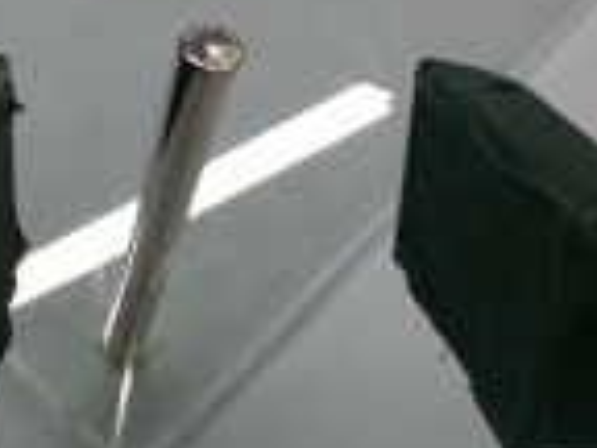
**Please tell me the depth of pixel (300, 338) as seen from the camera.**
around 14.5 centimeters

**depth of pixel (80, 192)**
around 14.8 centimeters

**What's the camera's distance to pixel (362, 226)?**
around 15.9 centimeters

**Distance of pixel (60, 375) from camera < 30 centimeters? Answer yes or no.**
yes

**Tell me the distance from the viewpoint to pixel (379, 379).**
around 14.5 centimeters

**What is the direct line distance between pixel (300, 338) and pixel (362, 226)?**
around 2.5 centimeters

